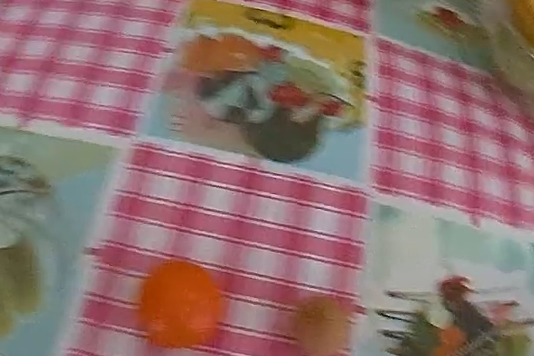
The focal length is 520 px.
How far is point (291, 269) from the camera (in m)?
0.23
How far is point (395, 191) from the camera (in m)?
0.25
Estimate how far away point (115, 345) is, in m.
0.21
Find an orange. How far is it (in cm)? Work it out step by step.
Position in the image: (182, 303)
Edge pixels: (180, 260), (180, 347)
Span in the image = 347 - 260 = 87 px
Actual span ≈ 3.4 cm
Distance from the camera = focal length · actual span / span in the image = 520 · 3.4 / 87 = 20.3 cm
